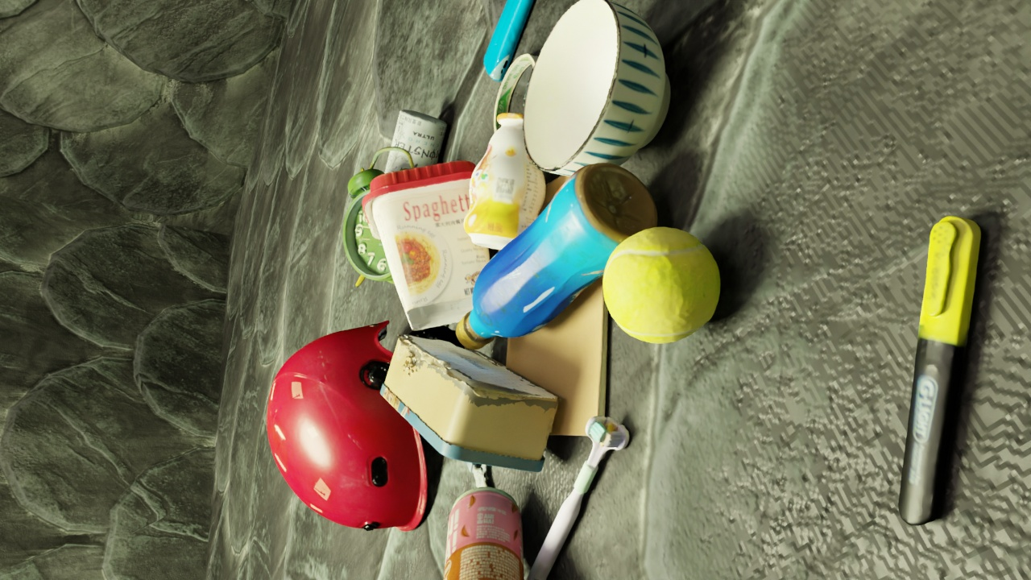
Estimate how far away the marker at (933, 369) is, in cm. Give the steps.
Edges: (956, 217), (921, 523)
True span across the line of sight: about 12.3 cm
Apparent span = sqrt((956 - 921)^2 + (523 - 217)^2) = 308 px
Focal length: about 740 px
Depth = focal length * true span / apparent span = 740 * 12.3 / 308 = 29.6 cm
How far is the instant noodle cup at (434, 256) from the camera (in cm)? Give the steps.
Edges: (416, 167), (442, 325)
True span across the line of sight: about 14.6 cm
Apparent span = sqrt((442 - 416)^2 + (325 - 167)^2) = 160 px
Depth = focal length * true span / apparent span = 740 * 14.6 / 160 = 67.5 cm
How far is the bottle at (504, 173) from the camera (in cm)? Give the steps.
Edges: (516, 113), (498, 250)
True span across the line of sight: about 11.3 cm
Apparent span = sqrt((516 - 498)^2 + (250 - 113)^2) = 138 px
Depth = focal length * true span / apparent span = 740 * 11.3 / 138 = 60.6 cm
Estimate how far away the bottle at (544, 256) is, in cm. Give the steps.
Edges: (460, 342), (637, 178)
True span across the line of sight: about 17.5 cm
Apparent span = sqrt((637 - 460)^2 + (342 - 178)^2) = 241 px
Depth = focal length * true span / apparent span = 740 * 17.5 / 241 = 53.7 cm
